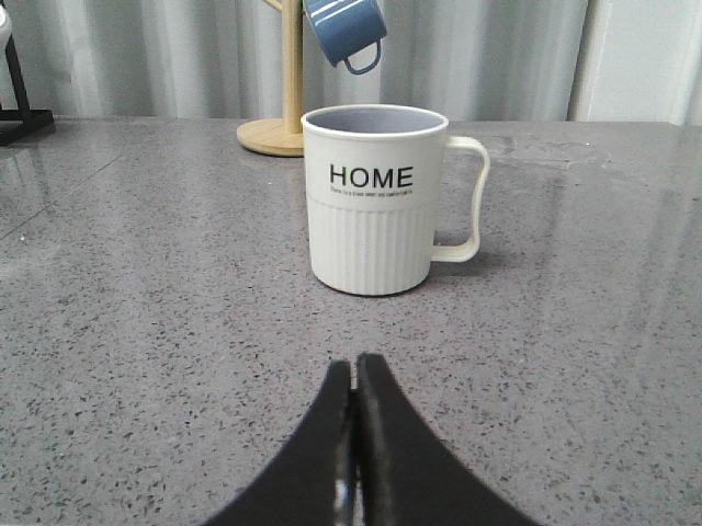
The estimated width of the cup is 10 centimeters.
In this image, the depth of the cup is roughly 29 centimeters.
